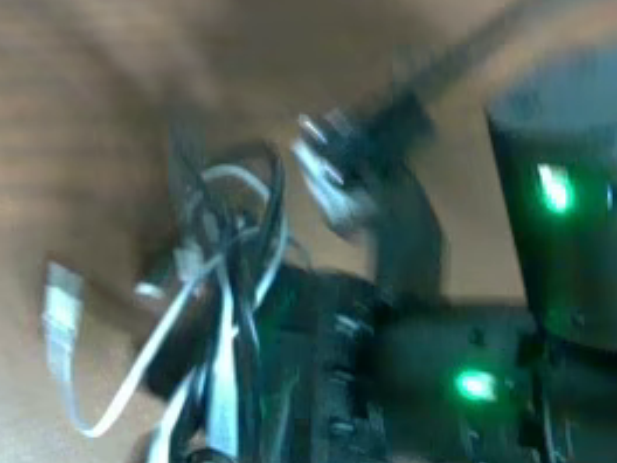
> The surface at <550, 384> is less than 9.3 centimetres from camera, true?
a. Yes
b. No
b
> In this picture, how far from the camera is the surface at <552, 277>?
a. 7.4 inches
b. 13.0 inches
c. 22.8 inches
a
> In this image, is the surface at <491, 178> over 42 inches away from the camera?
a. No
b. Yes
a
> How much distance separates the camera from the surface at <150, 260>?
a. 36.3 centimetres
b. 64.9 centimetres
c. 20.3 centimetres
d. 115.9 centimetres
a
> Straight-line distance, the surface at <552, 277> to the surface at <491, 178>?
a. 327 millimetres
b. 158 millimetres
a
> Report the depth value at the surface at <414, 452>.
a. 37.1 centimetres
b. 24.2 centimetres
b
